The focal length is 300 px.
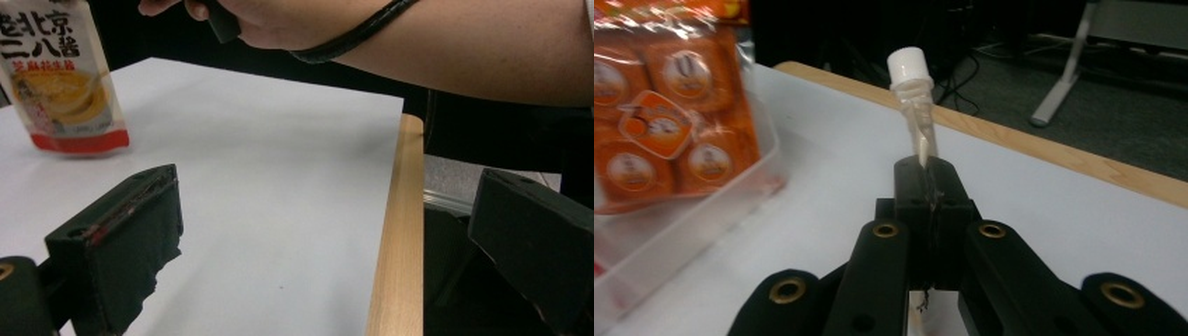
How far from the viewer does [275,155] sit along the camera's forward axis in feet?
1.113

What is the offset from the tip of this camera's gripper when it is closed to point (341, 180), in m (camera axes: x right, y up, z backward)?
(0.035, -0.005, -0.195)

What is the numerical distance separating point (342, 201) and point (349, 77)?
88.3 centimetres

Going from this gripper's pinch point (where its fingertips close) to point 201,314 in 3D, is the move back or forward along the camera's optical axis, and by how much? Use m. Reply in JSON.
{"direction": "forward", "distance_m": 0.072}

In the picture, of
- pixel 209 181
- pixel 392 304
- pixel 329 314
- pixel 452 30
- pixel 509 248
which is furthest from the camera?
pixel 209 181

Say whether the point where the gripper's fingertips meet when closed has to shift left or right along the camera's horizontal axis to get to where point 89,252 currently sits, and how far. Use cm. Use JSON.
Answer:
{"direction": "left", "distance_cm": 4.9}

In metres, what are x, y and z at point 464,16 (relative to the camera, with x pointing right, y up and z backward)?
(0.136, 0.123, -0.243)

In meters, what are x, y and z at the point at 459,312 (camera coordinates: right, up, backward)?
(0.130, -0.116, -0.240)

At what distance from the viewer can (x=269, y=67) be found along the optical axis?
1.188 metres

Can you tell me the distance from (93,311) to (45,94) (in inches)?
11.77

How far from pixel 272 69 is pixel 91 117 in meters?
0.965

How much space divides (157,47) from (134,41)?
9.4cm

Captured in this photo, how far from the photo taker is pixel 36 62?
25.9cm

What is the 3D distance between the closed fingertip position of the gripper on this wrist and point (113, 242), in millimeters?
70

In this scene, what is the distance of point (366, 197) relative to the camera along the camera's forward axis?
0.289 m

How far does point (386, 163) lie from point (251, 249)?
0.615 feet

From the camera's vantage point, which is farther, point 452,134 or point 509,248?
point 452,134

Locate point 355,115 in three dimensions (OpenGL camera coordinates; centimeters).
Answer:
(8.5, 7.5, -43.6)

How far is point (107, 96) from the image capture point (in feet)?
0.928

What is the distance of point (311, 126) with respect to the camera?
402 mm

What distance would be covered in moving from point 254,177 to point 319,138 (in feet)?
0.360

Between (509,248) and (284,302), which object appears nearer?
(509,248)

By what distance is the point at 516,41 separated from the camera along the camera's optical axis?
9.64 inches

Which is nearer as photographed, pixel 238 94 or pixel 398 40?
pixel 398 40

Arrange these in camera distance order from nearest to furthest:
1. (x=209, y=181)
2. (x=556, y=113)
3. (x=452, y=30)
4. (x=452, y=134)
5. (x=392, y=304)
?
(x=392, y=304), (x=452, y=30), (x=209, y=181), (x=556, y=113), (x=452, y=134)

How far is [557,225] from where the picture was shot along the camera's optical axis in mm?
64

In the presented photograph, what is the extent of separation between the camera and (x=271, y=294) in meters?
0.198
